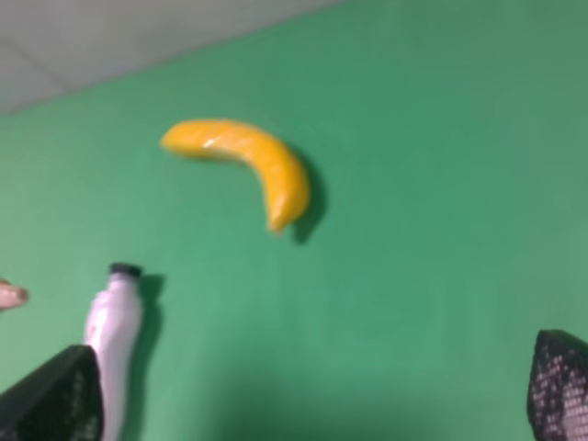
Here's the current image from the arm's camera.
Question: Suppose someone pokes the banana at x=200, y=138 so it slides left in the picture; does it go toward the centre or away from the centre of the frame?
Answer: Away from the centre

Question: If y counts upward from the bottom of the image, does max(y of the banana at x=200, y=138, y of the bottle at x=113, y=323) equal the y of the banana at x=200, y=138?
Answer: Yes

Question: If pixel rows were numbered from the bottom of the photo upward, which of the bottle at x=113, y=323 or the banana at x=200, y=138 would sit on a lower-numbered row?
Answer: The bottle

